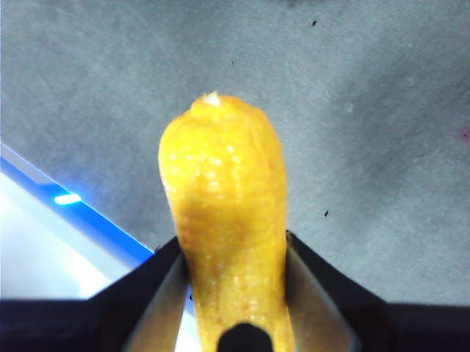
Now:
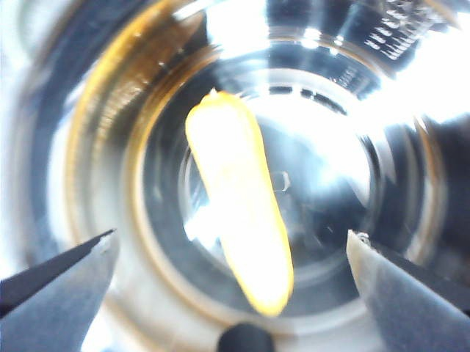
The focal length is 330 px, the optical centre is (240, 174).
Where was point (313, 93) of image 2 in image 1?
out of view
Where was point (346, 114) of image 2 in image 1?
out of view
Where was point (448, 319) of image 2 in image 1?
on the gripper
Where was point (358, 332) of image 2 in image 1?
on the gripper
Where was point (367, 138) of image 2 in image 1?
out of view
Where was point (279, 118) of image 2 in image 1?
out of view
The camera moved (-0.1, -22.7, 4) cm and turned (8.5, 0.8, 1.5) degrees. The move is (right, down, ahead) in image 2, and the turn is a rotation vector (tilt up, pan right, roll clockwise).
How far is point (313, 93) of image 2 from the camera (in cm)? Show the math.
In image 1: out of view, so can't triangulate
Estimated depth: about 24.1 cm
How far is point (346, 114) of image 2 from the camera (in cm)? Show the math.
In image 1: out of view, so can't triangulate
Estimated depth: about 23.8 cm
